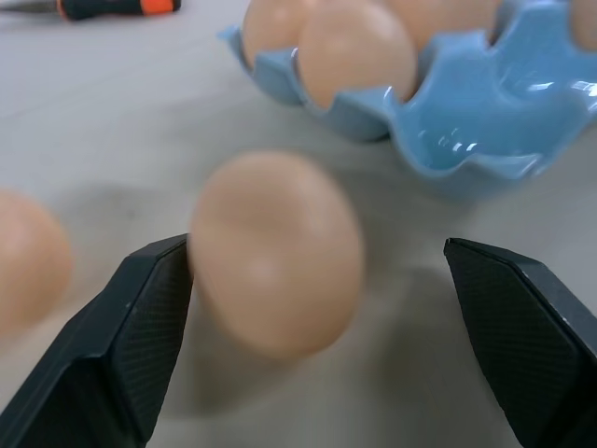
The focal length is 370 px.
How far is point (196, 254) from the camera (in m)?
0.083
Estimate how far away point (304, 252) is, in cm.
7.4
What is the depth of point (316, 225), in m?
0.077
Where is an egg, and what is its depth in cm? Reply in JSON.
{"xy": [276, 249], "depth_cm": 7.5}
